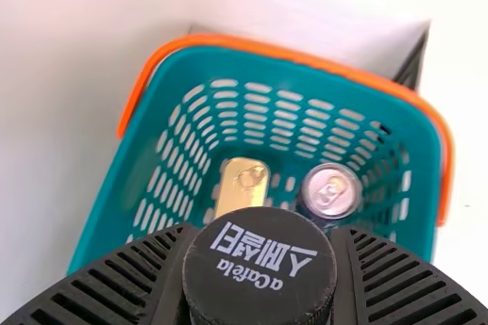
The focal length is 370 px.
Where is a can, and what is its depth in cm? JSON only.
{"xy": [329, 190], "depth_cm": 34.7}
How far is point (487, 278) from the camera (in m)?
0.359
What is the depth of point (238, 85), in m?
0.381
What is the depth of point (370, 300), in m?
0.089
